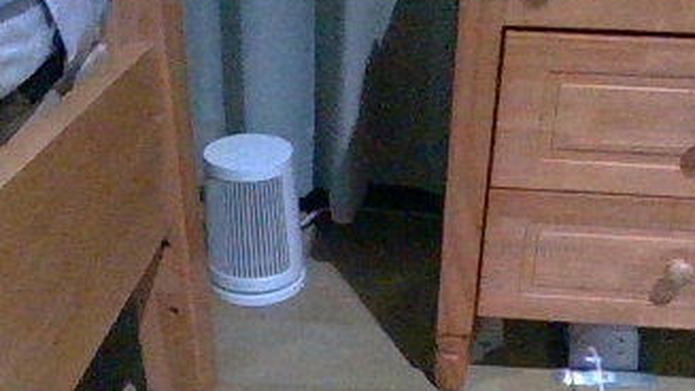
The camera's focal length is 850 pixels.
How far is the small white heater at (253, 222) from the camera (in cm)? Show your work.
Real size ≈ 21.7 cm
Endpoints: (245, 137), (261, 304)
Apparent size = √((261 − 245)² + (304 − 137)²) = 168 px
Depth = focal length × real size ÷ apparent size = 850 × 21.7 ÷ 168 = 109.8 cm
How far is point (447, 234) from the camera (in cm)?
86.5
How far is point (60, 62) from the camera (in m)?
0.559
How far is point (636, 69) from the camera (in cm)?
75.8
